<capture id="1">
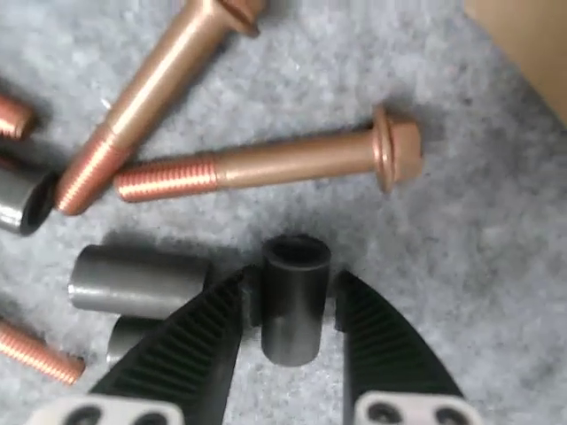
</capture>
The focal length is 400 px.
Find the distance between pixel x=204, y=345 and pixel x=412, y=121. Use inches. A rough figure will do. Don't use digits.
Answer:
Three inches.
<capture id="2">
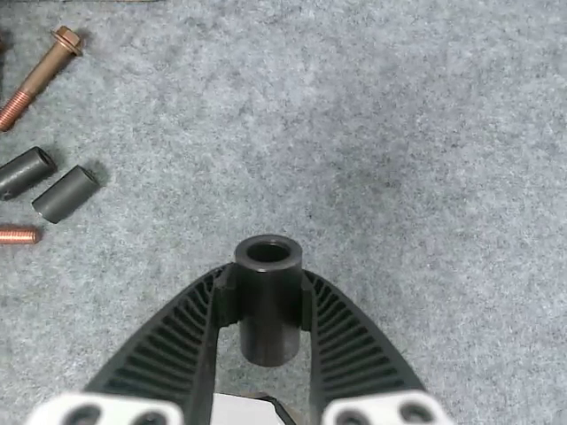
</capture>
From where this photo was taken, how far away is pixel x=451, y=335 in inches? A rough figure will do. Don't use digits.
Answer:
Ten inches.
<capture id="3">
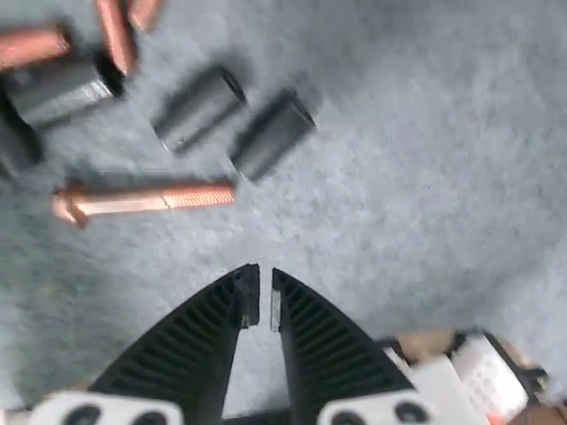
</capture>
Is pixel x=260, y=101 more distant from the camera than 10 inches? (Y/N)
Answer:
N.
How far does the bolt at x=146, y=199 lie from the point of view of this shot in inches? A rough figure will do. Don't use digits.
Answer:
Seven inches.
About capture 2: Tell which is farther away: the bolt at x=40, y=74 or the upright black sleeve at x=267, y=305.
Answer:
The bolt.
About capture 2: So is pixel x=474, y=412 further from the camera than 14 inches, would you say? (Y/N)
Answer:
N.
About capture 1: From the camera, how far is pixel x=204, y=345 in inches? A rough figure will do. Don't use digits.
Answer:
Four inches.
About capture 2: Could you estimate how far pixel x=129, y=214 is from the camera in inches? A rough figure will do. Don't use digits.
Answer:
Ten inches.
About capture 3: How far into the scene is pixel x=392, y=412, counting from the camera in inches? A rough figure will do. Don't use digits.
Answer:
Three inches.
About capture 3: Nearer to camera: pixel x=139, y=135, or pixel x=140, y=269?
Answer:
Pixel x=139, y=135.
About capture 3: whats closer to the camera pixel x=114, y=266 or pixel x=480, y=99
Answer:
Pixel x=480, y=99.
